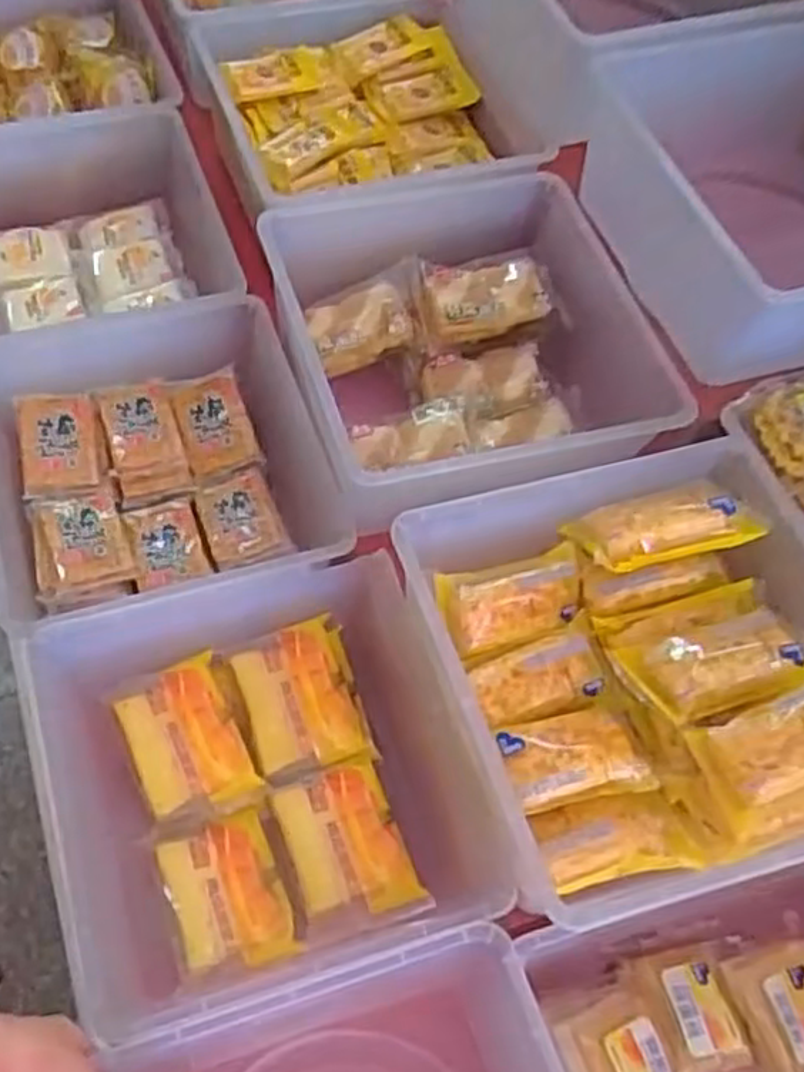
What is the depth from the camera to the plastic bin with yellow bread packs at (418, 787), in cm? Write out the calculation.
Opposite edges: (47, 857), (461, 726)
Real size parallel to the image plane ≈ 34.5 cm
Apparent size = √((461 − 47)² + (857 − 726)²) = 434 px
Focal length ≈ 930 px
Depth = focal length × real size ÷ apparent size = 930 × 34.5 ÷ 434 = 73.9 cm
